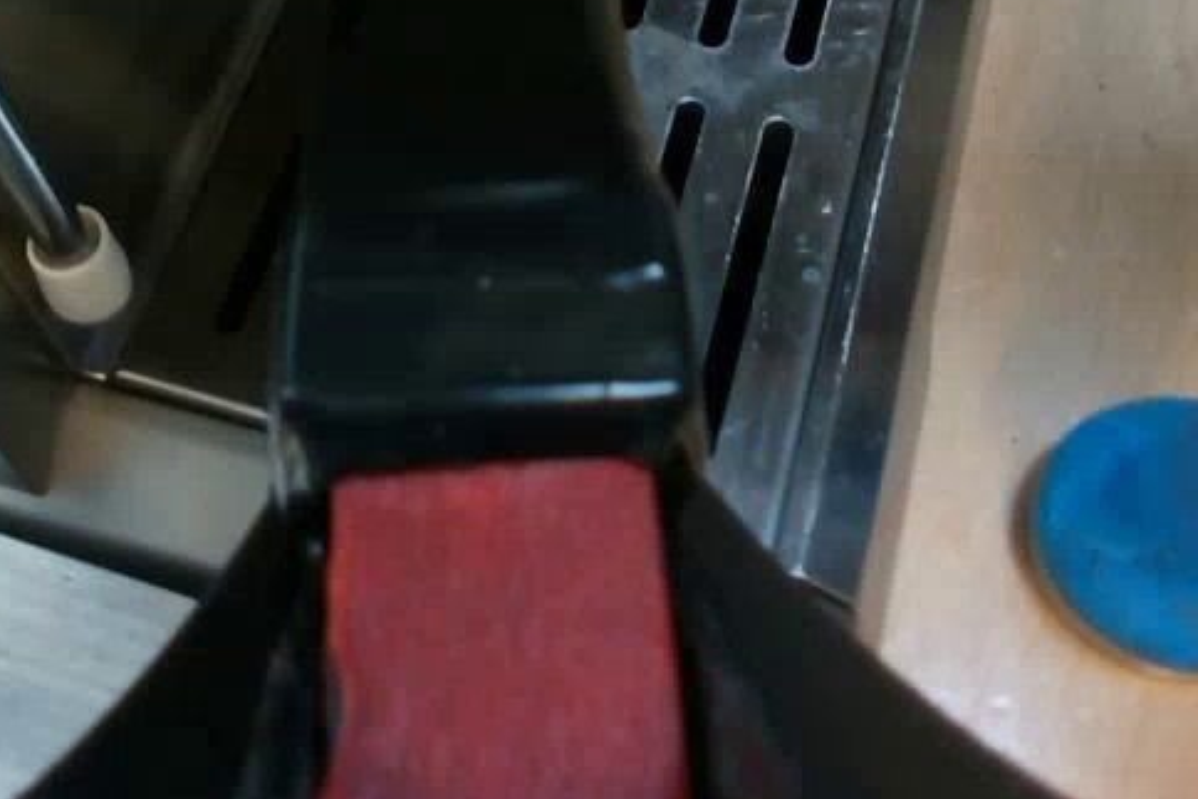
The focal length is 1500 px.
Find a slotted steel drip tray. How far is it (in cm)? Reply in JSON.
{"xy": [852, 115], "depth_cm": 26.5}
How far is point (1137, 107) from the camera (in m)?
0.330
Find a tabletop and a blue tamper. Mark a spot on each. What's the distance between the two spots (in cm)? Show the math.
Tabletop: at (1075, 65), depth ≈ 33.7 cm
Blue tamper: at (1124, 530), depth ≈ 26.3 cm
Offset across the image ≈ 9.3 cm
Depth offset = 33.7 - 26.3 = 7.4 cm
Straight-line distance = sqrt(offset across the image^2 + depth offset^2) = sqrt(9.3^2 + 7.4^2) = 11.9 cm
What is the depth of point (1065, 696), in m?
0.268
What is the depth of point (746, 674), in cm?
8.4
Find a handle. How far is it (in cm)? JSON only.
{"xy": [481, 115], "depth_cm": 9.9}
